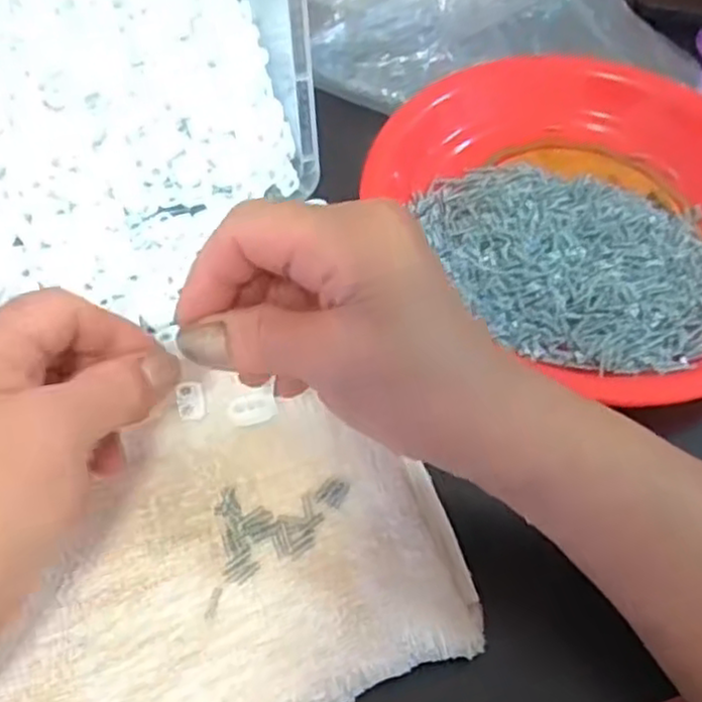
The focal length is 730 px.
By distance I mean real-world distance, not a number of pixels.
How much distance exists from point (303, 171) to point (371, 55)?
0.322 ft

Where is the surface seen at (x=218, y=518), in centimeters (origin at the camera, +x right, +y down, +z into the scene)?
(-5.5, 6.9, 30.1)

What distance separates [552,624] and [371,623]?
11.8 centimetres

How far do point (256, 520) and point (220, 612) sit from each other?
3.9 centimetres

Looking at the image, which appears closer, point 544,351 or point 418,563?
point 418,563

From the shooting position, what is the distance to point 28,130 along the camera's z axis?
1.226 ft

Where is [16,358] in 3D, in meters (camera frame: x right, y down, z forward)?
(-0.106, 0.002, 0.231)

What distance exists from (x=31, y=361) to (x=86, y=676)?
11.8cm

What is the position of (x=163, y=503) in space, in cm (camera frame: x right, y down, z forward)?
(-7.8, 6.3, 30.3)

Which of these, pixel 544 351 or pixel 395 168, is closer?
pixel 544 351

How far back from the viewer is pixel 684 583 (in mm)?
240

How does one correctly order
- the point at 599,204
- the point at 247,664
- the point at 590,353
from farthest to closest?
the point at 599,204 → the point at 590,353 → the point at 247,664

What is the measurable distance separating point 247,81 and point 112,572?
26.5 cm

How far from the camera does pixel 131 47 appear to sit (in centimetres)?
38.8

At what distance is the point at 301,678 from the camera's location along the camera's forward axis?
26.3 cm

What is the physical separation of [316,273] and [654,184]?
279 mm

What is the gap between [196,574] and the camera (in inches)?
11.29

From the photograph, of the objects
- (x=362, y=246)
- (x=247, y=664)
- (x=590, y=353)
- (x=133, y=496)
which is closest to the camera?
(x=362, y=246)

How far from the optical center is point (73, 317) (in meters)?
0.25

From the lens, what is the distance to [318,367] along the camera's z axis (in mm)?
234

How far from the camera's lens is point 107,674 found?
26.6 centimetres

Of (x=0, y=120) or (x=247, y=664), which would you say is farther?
(x=0, y=120)

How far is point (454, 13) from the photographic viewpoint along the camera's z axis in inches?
16.31
